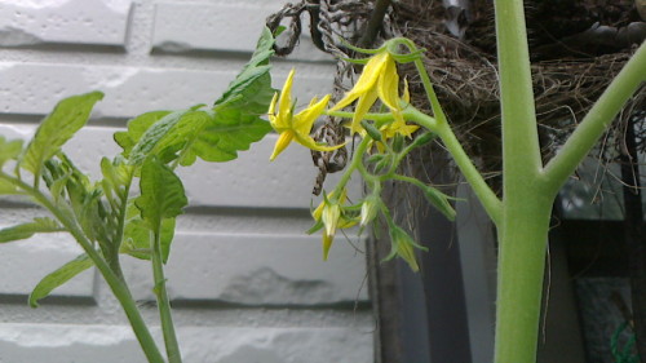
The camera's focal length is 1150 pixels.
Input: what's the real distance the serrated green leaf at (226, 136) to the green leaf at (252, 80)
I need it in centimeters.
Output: 3.8 cm
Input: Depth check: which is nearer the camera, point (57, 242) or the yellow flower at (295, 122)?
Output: the yellow flower at (295, 122)
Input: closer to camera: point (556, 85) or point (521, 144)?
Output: point (521, 144)
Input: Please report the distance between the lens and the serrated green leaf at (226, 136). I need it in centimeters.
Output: 37.7 cm
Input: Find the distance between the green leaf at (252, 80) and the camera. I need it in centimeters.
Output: 34.4 cm
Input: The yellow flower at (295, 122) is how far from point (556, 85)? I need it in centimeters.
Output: 12.2 cm
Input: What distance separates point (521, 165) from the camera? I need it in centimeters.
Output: 33.1 cm
